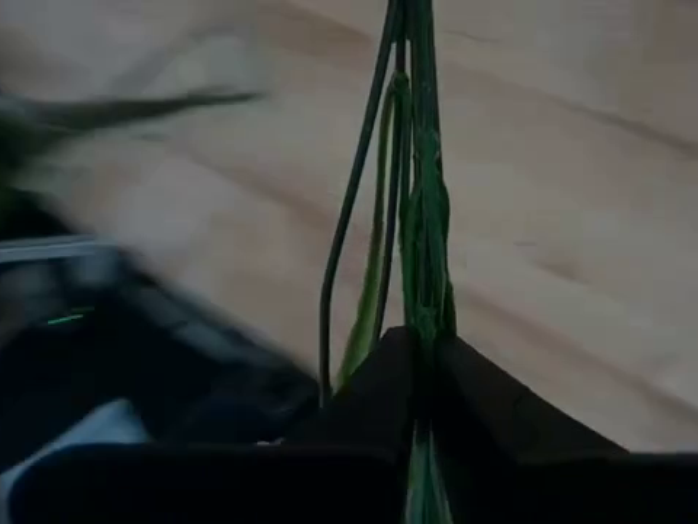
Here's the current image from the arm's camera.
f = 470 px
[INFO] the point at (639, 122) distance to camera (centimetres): 19.0
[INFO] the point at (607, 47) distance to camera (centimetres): 18.2
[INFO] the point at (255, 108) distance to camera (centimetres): 31.1
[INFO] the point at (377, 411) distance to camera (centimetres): 6.6
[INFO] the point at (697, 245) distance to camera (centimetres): 20.2
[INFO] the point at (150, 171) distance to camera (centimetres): 42.5
